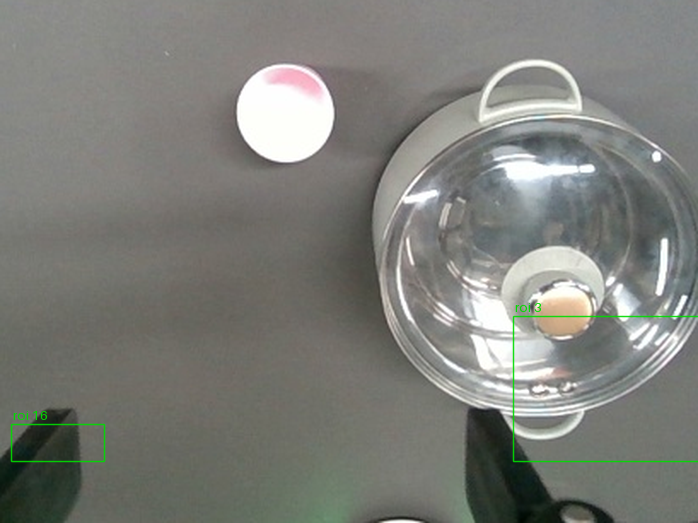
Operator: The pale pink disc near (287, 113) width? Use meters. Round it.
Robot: About 0.08 m.
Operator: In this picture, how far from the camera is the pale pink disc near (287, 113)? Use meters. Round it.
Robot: Looks like 0.53 m.
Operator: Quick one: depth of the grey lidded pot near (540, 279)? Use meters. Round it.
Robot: Close to 0.44 m.
